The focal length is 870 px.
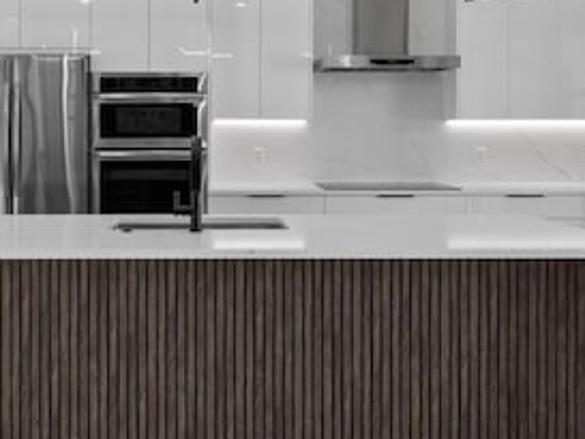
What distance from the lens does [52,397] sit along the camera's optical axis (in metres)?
3.16

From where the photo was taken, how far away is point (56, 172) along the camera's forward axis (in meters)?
5.25

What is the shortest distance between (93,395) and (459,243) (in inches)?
55.7

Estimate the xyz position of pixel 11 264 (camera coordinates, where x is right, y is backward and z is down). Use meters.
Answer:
(-1.03, -3.12, 0.17)

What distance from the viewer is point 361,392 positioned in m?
3.28

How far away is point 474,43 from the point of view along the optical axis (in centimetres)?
578

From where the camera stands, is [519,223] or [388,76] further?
[388,76]

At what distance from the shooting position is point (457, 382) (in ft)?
10.9

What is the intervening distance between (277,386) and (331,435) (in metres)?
0.26

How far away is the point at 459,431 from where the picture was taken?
10.9ft

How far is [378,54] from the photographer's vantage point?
224 inches

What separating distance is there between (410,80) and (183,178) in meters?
1.88

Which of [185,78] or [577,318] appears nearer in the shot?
[577,318]

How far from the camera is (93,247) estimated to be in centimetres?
277

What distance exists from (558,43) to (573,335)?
3.05 m

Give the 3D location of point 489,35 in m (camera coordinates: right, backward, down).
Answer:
(1.28, -5.79, -1.21)

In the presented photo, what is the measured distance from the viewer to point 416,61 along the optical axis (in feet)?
18.6

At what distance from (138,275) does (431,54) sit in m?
3.26

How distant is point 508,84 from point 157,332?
3.52 metres

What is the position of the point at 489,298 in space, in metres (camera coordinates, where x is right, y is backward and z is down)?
(0.71, -3.30, 0.28)

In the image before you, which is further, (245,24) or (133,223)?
(245,24)
